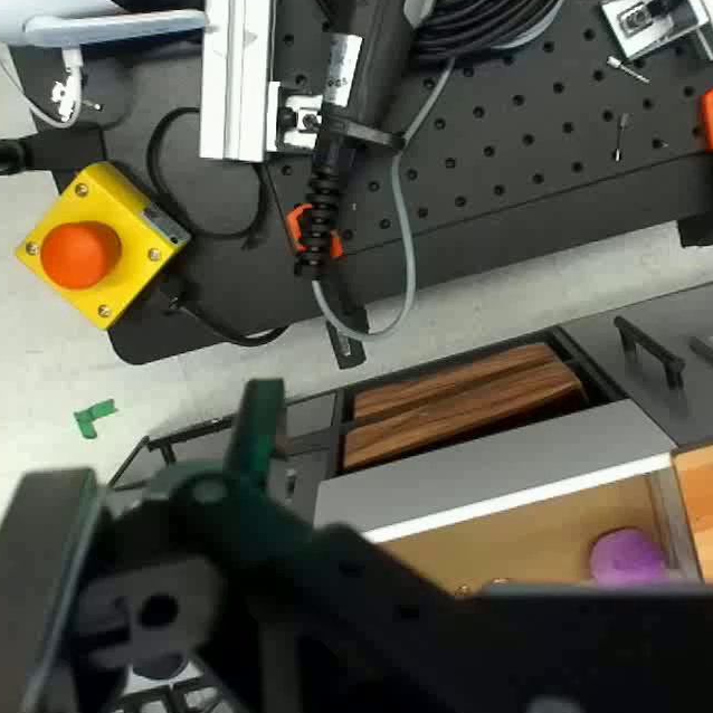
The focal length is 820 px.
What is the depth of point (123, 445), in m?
1.411
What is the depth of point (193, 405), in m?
1.393
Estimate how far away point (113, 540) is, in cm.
11.1
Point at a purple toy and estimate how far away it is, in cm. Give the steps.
Position in the image: (625, 557)
Edge pixels: (590, 561), (661, 553)
Apparent span = √((661 − 590)² + (561 − 553)²) = 71 px
Physical span ≈ 7.1 cm
Distance = focal length × physical span ÷ apparent span = 820 × 7.1 ÷ 71 = 82.0 cm
